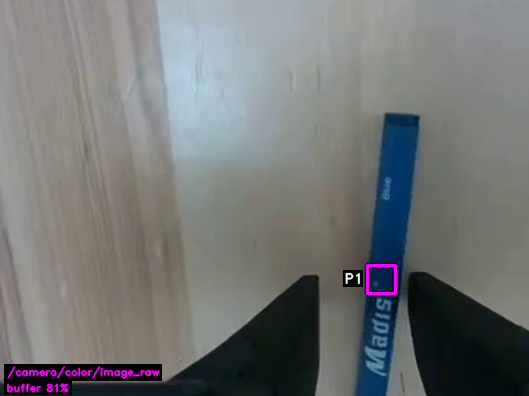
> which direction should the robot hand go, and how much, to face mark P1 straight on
0.4 centimeters to the right, 0.6 centimeters up
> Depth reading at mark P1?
Roughly 10.4 centimeters
